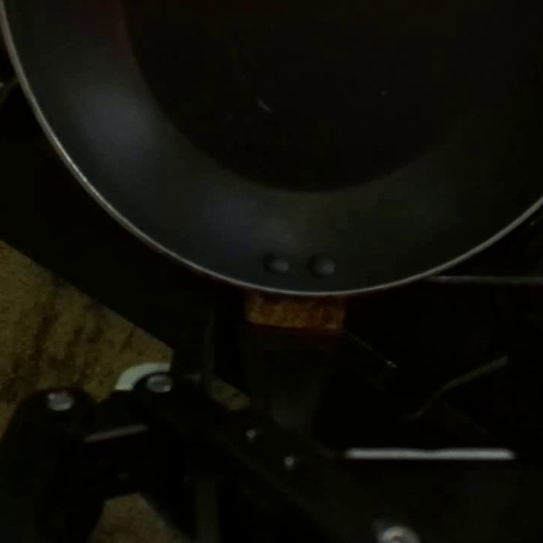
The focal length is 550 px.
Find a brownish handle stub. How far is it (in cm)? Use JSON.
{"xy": [286, 311], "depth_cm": 21.4}
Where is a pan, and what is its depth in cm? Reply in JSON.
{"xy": [320, 142], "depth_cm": 21.8}
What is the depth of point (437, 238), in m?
0.208
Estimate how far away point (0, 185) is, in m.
0.272
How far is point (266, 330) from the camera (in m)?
0.218
